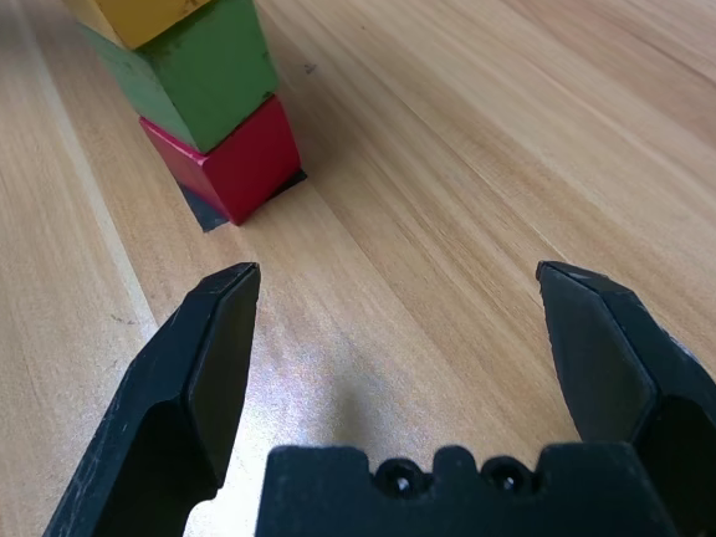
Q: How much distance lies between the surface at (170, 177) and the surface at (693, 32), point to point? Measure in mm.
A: 246 mm
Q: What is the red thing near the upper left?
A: It is a red block at the bottom of a stack.
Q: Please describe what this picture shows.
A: A black gripper is open over a wood-grain surface, with a stack of yellow, green and red blocks at the upper left.
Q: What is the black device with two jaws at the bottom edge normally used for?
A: It is used for grasping and holding objects.
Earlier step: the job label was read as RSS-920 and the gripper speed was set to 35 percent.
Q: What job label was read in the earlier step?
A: The job label was RSS-920.
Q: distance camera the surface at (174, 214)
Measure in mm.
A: 202 mm
